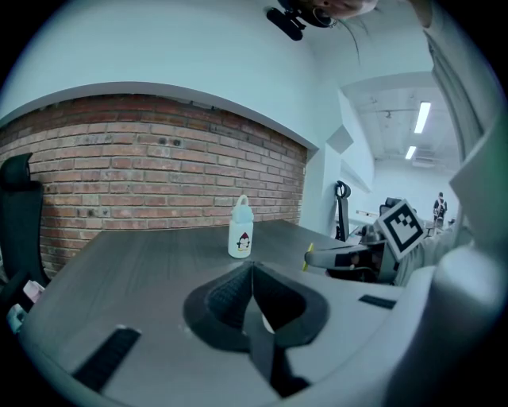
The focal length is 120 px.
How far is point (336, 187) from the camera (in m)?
1.072
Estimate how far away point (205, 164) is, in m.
0.598
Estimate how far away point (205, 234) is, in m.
0.556
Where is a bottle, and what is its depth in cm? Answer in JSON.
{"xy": [242, 216], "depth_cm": 38.8}
